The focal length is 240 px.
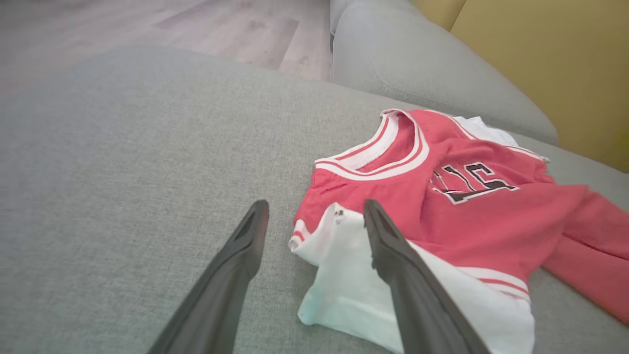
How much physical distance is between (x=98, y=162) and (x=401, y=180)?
22.7 cm

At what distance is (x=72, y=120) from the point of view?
0.193m

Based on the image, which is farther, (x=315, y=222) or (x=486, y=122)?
(x=486, y=122)

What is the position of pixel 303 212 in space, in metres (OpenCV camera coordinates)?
(-0.006, 0.015, 0.149)

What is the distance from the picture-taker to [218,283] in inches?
2.57

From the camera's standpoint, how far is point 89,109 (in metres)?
0.207

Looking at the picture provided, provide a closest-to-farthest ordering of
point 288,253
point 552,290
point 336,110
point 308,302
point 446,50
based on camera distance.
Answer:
point 308,302, point 288,253, point 552,290, point 336,110, point 446,50

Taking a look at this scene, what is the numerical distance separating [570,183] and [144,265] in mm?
465

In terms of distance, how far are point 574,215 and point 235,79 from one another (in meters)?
0.383

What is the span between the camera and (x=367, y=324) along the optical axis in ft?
0.445

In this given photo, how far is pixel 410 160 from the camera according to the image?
212mm

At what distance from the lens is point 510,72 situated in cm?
85.2

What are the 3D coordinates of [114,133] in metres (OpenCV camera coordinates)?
(-0.164, -0.044, 0.191)

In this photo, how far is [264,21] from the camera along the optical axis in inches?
68.60

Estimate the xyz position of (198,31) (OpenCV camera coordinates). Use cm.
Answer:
(-66.4, -89.3, 133.8)

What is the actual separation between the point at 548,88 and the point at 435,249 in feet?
2.961

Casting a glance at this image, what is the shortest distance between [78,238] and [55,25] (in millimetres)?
1638

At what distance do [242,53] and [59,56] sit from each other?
75.8 cm

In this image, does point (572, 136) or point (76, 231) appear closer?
point (76, 231)

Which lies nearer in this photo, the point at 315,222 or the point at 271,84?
the point at 315,222

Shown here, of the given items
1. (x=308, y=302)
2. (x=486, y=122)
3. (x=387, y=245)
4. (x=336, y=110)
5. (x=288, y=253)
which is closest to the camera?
(x=387, y=245)

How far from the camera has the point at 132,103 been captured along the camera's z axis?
222 mm

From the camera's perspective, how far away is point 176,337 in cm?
5.2
